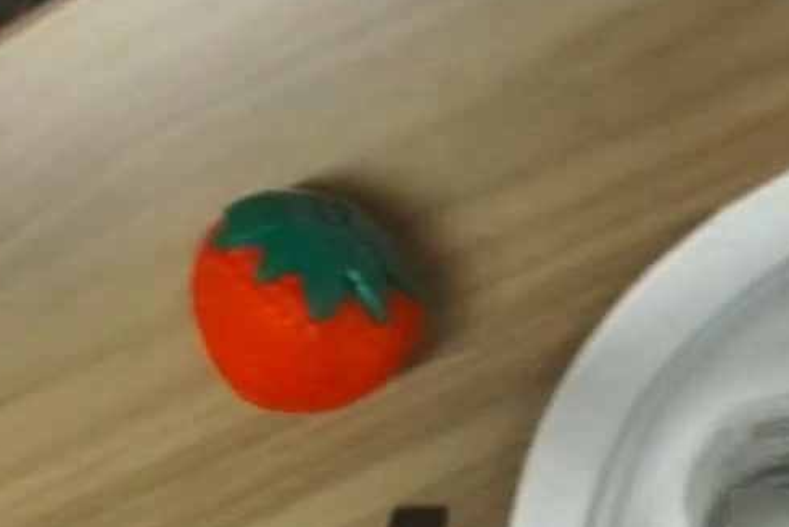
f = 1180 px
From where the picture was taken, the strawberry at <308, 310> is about 22.0 cm away.
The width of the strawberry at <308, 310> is 4.1 cm.
